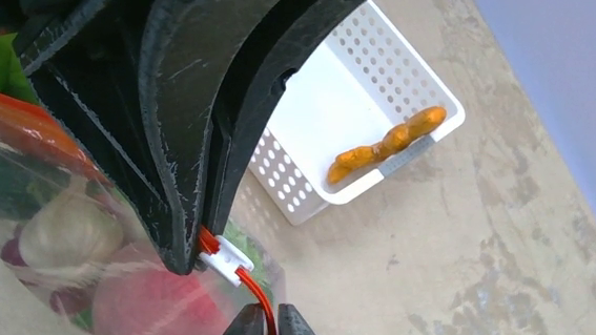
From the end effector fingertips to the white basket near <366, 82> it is 0.441 m.
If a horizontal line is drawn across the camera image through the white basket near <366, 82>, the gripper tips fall below it.
